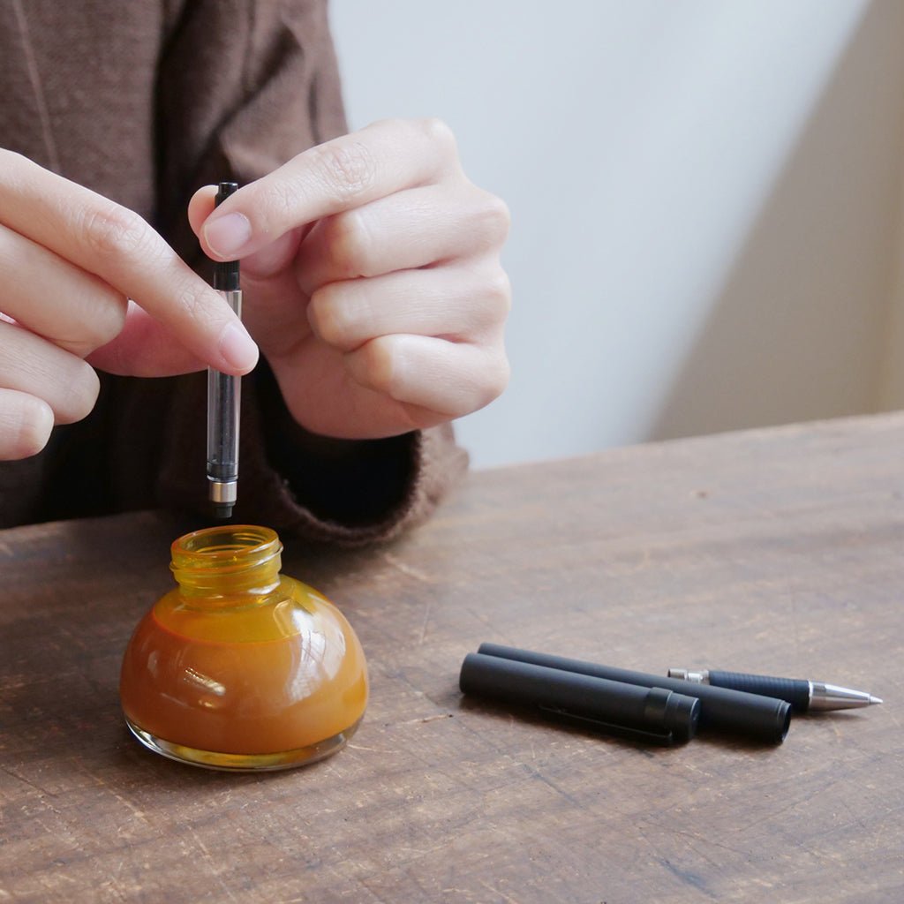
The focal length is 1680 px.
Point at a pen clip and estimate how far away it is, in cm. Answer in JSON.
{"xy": [608, 727], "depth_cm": 36.5}
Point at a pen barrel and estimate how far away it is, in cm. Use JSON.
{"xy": [711, 698], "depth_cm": 36.4}
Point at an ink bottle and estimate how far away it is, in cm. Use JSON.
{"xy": [242, 661], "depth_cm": 34.5}
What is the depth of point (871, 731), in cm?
36.5
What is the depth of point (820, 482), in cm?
54.6
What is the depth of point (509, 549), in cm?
47.5
